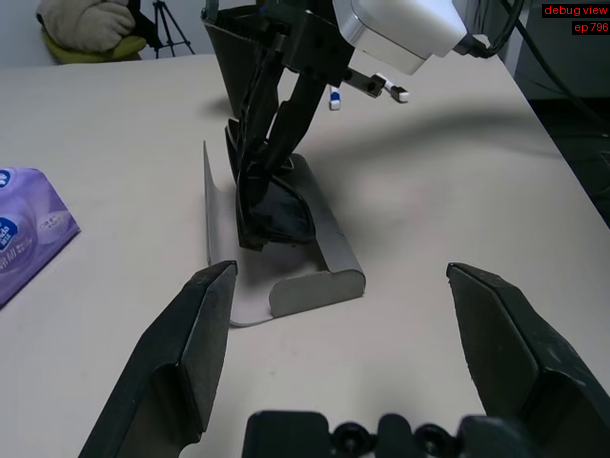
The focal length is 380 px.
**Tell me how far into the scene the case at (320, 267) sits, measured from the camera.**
That's 228 millimetres.

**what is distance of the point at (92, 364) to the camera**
Maybe 206 millimetres.

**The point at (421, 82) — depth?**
I'd say 490 millimetres.

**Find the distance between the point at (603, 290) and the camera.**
Around 202 millimetres.

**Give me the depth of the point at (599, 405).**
About 63 millimetres from the camera.

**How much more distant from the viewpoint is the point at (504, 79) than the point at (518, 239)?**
Approximately 220 millimetres.

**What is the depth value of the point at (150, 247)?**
Around 283 millimetres.

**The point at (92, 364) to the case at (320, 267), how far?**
About 140 millimetres, straight-line.

